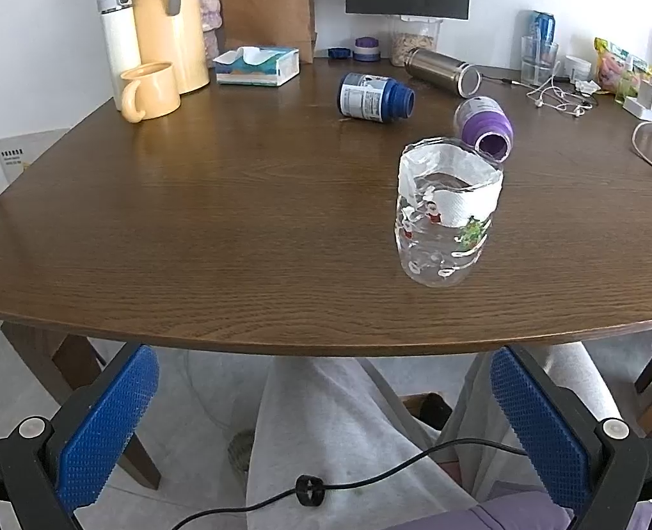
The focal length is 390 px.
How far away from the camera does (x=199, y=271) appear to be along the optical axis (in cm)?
30.3

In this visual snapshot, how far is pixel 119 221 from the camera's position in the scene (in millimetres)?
353

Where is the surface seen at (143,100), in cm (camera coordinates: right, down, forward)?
(-28.7, -25.1, 53.0)

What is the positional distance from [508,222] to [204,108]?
0.486m

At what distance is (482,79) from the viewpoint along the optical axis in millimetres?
713

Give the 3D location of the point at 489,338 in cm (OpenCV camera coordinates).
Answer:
(11.1, 5.2, 25.0)

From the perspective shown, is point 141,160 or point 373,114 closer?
point 141,160

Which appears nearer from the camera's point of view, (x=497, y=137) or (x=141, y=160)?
(x=497, y=137)

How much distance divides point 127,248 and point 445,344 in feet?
0.902

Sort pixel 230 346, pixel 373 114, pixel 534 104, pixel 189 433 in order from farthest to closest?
pixel 189 433
pixel 534 104
pixel 373 114
pixel 230 346

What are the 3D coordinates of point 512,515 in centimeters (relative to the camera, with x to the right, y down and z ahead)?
(11.9, 16.4, 19.6)

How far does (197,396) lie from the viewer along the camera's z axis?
0.998 m

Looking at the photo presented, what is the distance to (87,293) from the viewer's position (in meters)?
0.281

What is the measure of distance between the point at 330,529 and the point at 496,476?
17.3 centimetres

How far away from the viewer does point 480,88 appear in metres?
0.660

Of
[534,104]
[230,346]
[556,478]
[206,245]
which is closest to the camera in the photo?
[556,478]

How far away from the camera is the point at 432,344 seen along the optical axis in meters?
0.251

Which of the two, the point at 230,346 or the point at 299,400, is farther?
the point at 299,400

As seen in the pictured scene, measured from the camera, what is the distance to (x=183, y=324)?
0.864ft

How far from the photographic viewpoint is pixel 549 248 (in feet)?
1.035

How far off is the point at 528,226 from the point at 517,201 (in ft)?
0.138

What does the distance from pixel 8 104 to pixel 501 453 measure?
1492 millimetres

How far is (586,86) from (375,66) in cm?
50.7
